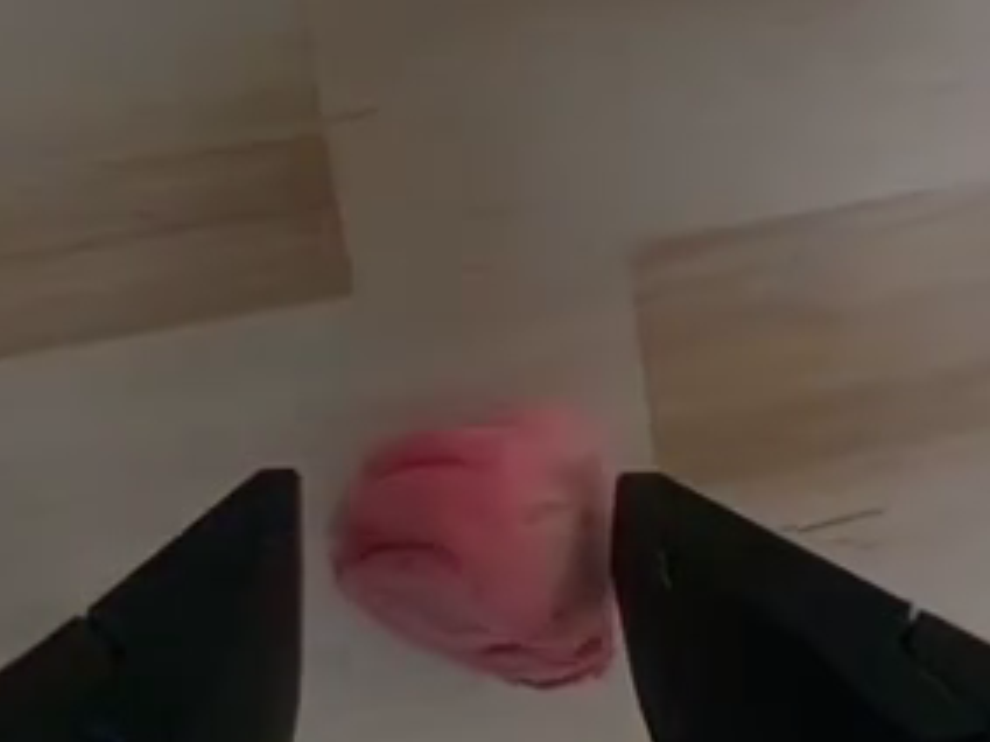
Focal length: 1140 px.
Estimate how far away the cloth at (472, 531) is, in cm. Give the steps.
True size ~ 2.5 cm
Opposite edges: (470, 430), (475, 668)
Apparent size = sqrt((475 - 470)**2 + (668 - 430)**2) = 238 px
Distance from the camera = focal length * true size / apparent size = 1140 * 2.5 / 238 = 12.0 cm
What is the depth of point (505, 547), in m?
0.110
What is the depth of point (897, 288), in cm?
12.1
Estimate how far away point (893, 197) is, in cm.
11.9
